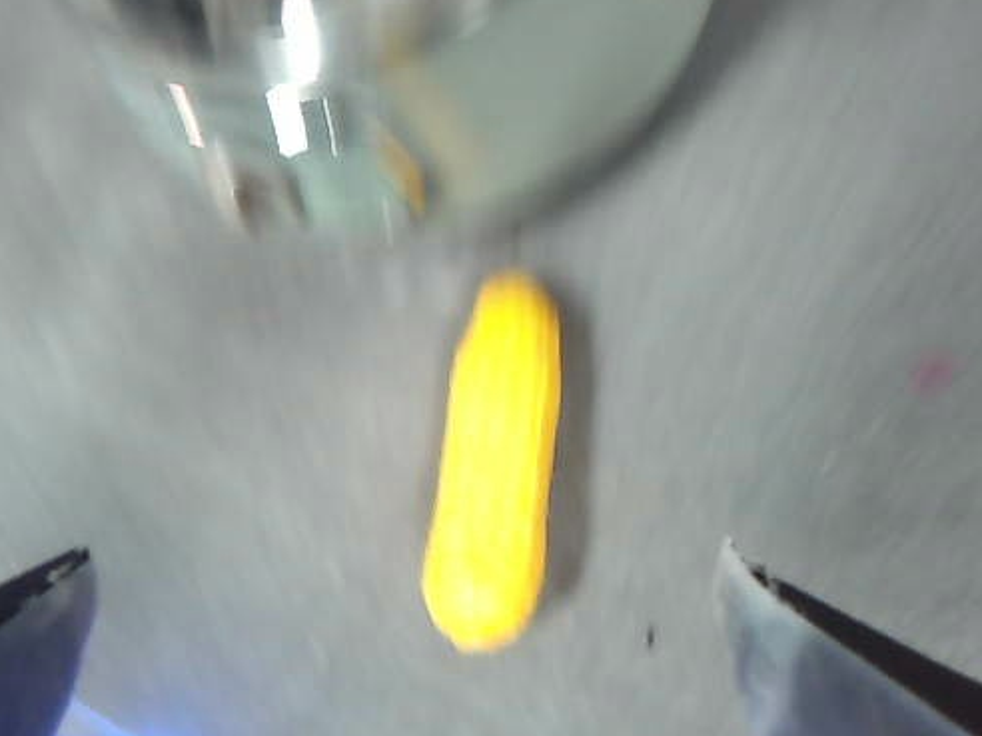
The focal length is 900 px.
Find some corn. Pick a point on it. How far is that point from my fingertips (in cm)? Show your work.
Where the fingertips would meet: at (432, 615), depth ≈ 12.3 cm
Corn: at (495, 457), depth ≈ 31.0 cm
Ahead = object depth − fingertip depth = 31.0 − 12.3 = 18.7 cm
Right of the fingertips ≈ 2.3 cm
Down from the fingertips ≈ -1.0 cm
Distance = √(ahead² + right² + down²) = √(18.7² + 2.3² + (-1.0)²) = 18.9 cm
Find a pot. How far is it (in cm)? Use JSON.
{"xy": [390, 44], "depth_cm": 25.0}
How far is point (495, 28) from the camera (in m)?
0.254
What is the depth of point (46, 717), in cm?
10.8
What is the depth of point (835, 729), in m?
0.098
